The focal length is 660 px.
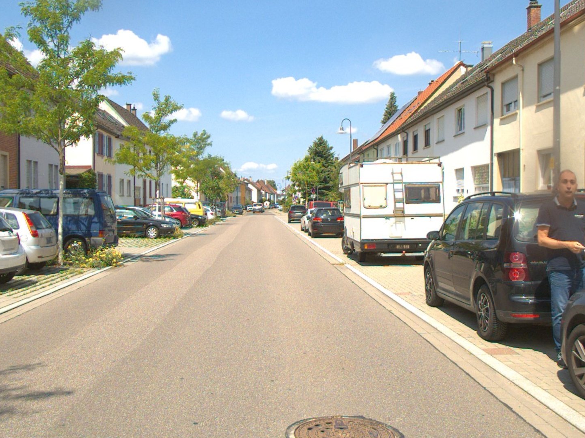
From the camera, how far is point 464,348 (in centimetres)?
739

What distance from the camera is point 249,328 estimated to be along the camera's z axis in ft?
27.4

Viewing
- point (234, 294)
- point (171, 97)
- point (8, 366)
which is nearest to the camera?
point (8, 366)

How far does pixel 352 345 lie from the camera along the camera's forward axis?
7.39m

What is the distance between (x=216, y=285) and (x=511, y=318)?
6830mm

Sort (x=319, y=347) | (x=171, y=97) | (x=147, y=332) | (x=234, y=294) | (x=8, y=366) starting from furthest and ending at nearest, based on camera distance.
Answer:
(x=171, y=97)
(x=234, y=294)
(x=147, y=332)
(x=319, y=347)
(x=8, y=366)

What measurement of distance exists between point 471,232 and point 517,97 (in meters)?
18.0

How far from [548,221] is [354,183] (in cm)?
1181

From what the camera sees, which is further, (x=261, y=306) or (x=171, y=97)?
(x=171, y=97)

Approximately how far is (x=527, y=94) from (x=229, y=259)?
12.7 metres

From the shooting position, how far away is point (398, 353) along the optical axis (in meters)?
7.07

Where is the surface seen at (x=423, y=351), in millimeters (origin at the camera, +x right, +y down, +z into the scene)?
(1398, 1359, 7126)

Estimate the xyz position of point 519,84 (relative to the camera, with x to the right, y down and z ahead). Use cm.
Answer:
(852, -483, 2494)

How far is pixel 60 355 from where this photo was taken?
22.7ft

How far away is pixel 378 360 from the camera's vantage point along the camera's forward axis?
679cm

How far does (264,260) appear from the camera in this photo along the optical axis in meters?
19.0

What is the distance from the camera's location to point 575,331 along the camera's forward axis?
5587mm

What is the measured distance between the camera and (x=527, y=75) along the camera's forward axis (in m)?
23.9

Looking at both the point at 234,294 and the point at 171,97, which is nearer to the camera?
the point at 234,294

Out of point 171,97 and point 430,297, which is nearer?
point 430,297

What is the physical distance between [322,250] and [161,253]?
561 cm

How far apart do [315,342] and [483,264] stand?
2.23 metres

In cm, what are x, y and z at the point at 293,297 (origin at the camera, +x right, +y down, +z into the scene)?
(1, 129, 1128)
